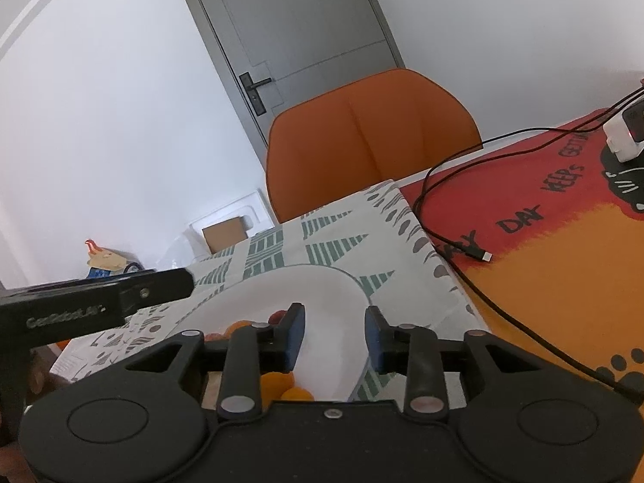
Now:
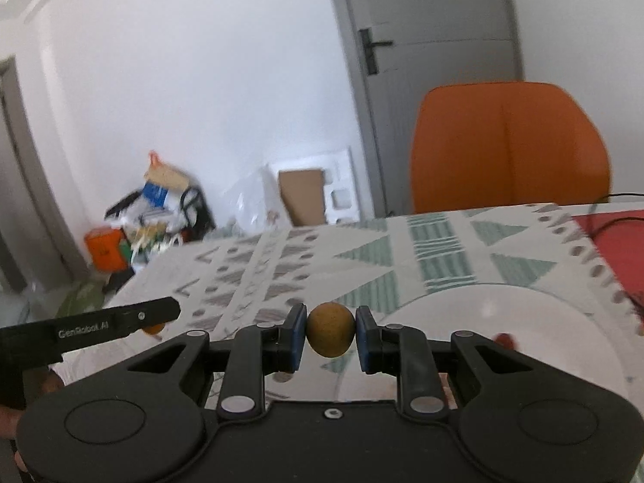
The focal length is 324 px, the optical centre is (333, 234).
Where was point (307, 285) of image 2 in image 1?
[166, 313]
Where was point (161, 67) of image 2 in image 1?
[77, 157]
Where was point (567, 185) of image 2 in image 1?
[433, 157]
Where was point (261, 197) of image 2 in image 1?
[192, 257]
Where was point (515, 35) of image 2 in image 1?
[388, 34]
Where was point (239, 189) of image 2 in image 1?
[171, 255]
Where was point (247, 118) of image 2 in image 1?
[162, 186]
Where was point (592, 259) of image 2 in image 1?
[402, 217]
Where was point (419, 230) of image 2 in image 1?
[256, 245]
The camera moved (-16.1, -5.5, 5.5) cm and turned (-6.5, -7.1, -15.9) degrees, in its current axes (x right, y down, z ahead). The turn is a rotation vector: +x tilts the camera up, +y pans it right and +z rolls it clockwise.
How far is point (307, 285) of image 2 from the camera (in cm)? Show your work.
In image 1: (166, 313)
Lens distortion: too large to triangulate
Depth ≈ 36.3 cm
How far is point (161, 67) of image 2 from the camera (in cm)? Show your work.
In image 1: (77, 157)
Lens distortion: too large to triangulate
Depth ≈ 148.2 cm
